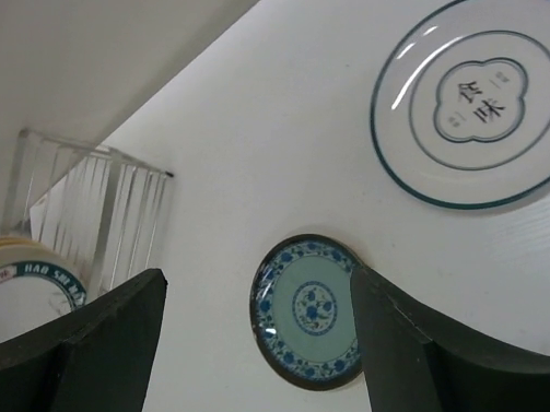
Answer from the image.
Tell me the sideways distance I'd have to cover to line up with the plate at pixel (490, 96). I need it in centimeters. right: 18.6
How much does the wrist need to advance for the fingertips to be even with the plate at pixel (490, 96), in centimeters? 22.3
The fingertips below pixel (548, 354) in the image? no
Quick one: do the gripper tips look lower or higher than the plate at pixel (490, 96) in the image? lower
